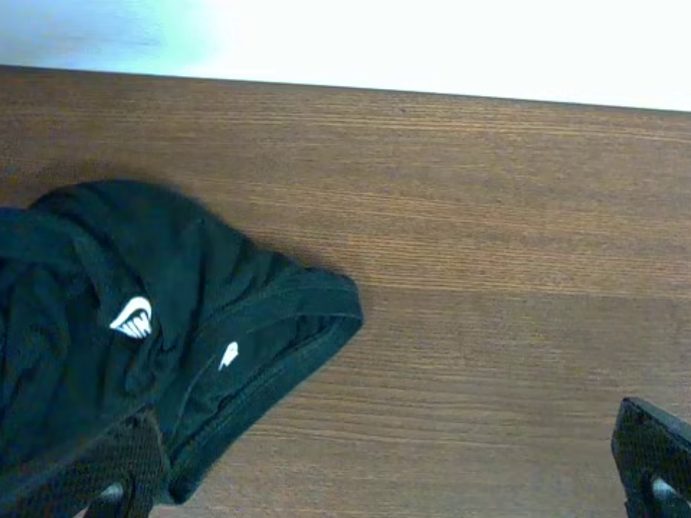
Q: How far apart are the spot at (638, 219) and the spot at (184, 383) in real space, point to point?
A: 332 mm
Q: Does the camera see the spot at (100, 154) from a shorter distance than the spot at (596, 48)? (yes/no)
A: no
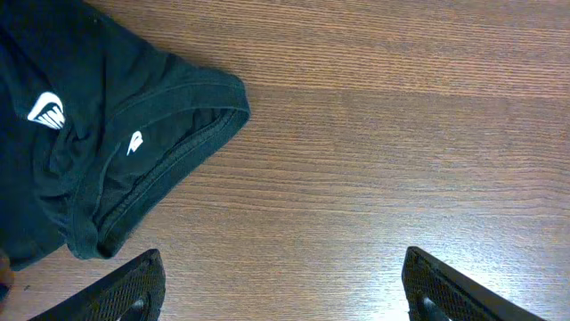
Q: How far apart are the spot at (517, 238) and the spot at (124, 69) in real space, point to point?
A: 355 mm
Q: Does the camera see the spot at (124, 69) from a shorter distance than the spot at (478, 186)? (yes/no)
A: yes
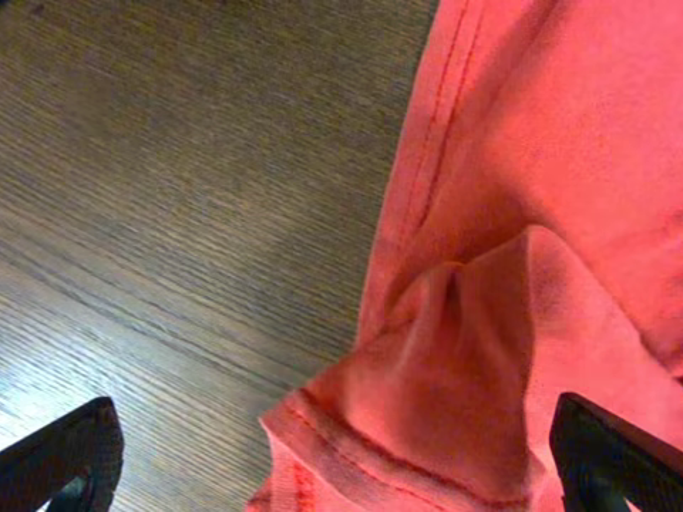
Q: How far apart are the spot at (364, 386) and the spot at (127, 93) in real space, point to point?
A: 137 mm
